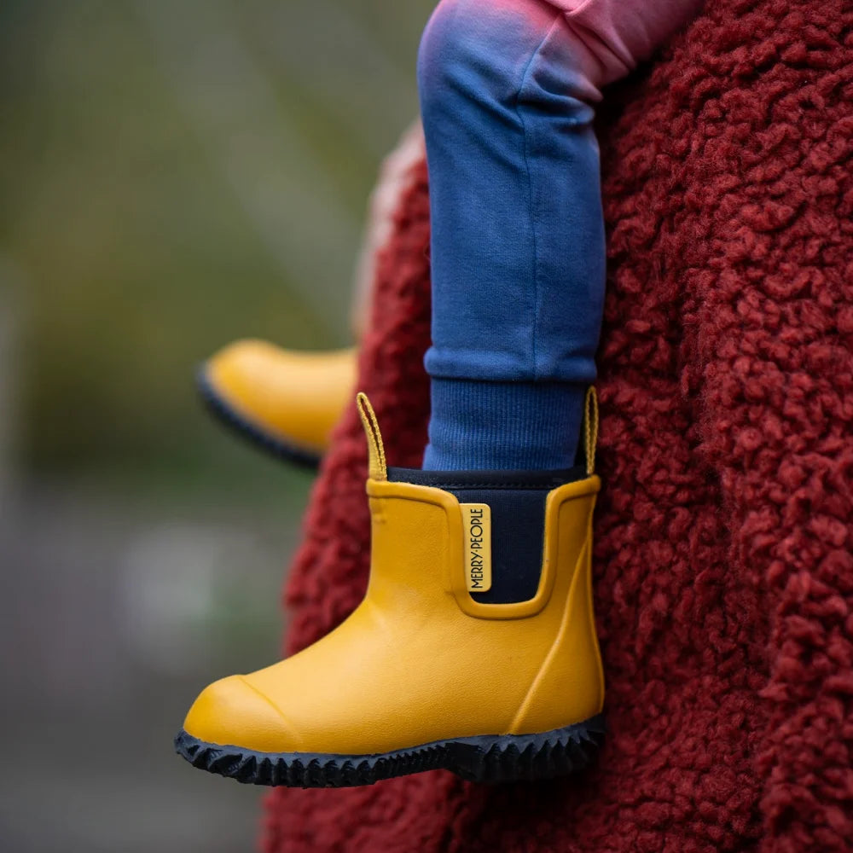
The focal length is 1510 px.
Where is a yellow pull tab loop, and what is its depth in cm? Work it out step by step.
Location: (591, 428)
Edge pixels: (590, 476), (591, 385)
Size in the image = √((591 − 590)² + (476 − 385)²) = 91 px
Real size ≈ 3.8 cm
Depth = focal length × real size / size in the image = 1510 × 3.8 / 91 = 63.1 cm
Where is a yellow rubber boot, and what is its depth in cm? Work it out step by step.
Location: (435, 646)
Edge pixels: (237, 779), (599, 485)
Size in the image = √((599 − 237)² + (779 − 485)²) = 466 px
Real size ≈ 18.6 cm
Depth = focal length × real size / size in the image = 1510 × 18.6 / 466 = 60.3 cm
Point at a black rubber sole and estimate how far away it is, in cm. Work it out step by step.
Location: (403, 763)
Edge pixels: (178, 752), (594, 752)
Size in the image = 594 − 178 = 416 px
Real size ≈ 16.4 cm
Depth = focal length × real size / size in the image = 1510 × 16.4 / 416 = 59.5 cm
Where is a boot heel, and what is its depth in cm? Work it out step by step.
Location: (528, 753)
Edge pixels: (444, 765), (603, 739)
Size in the image = √((603 − 444)² + (765 − 739)²) = 161 px
Real size ≈ 6.4 cm
Depth = focal length × real size / size in the image = 1510 × 6.4 / 161 = 60.0 cm
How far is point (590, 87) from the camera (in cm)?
62.0
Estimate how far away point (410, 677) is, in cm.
59.5
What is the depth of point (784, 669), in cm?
55.5
